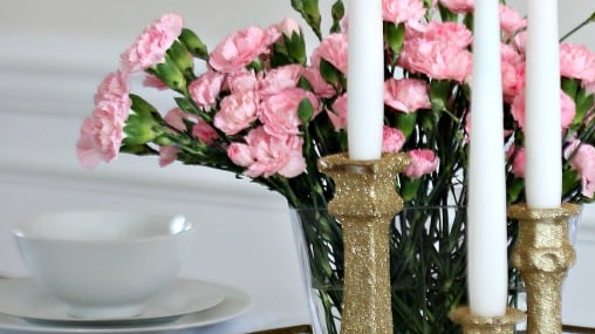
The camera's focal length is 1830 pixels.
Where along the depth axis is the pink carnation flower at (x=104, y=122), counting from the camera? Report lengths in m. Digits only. 1.197
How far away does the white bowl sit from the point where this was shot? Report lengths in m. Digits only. 1.429
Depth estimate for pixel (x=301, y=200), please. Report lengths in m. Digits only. 1.214
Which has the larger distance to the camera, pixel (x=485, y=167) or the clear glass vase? clear glass vase
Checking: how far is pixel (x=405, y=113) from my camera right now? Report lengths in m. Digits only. 1.150
